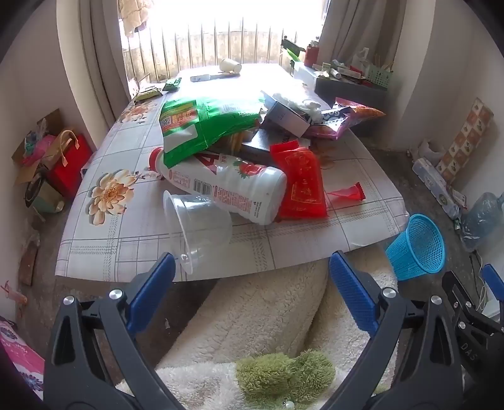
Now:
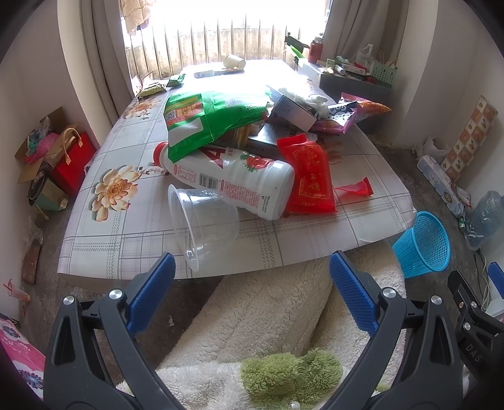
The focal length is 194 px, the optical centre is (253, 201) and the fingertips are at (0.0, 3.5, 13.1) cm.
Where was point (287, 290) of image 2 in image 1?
[279, 294]
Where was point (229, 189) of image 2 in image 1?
[222, 195]
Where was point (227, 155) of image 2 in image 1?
[220, 162]
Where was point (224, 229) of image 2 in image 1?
[217, 233]
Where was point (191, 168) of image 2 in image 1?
[185, 173]
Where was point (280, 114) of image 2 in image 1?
[274, 120]
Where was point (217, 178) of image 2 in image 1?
[211, 183]
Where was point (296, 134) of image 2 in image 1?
[289, 140]
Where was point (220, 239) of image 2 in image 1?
[213, 243]
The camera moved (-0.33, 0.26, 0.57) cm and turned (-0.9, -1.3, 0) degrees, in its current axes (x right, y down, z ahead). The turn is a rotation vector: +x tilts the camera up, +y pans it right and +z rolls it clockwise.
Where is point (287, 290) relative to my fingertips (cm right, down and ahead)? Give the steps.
Match in image 1: (279, 294)
Lens distortion: small
Without the rotation = (279, 294) rotated by (0.9, 1.3, 0) degrees = (283, 291)
Parallax in x = 283 - 287 = -4 px, too small to triangulate
Depth by eye ~ 20.7 cm
Right of the camera ~ 3.9 cm
Down from the camera ~ 10.5 cm
Offset = (right, down, depth) - fingertips = (3.9, 10.5, 20.7) - (0.0, 3.5, 13.1) = (3.9, 7.0, 7.6) cm
Between the fingers? no
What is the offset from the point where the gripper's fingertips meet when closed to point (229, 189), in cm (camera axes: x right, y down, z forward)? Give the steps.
Match in image 1: (222, 195)
Lens distortion: small
Without the rotation = (222, 195) rotated by (0.9, 1.3, 0) degrees = (226, 192)
Parallax in x = 226 - 229 = -3 px, too small to triangulate
Depth by eye ~ 20.5 cm
Right of the camera = (x - centre x) * depth / focal length = (229 - 253) * 20.5 / 194 = -2.5 cm
Down from the camera = (y - centre y) * depth / focal length = (189 - 201) * 20.5 / 194 = -1.3 cm
Offset = (right, down, depth) - fingertips = (-2.5, -1.3, 20.5) - (0.0, 3.5, 13.1) = (-2.5, -4.8, 7.4) cm
Between the fingers? no
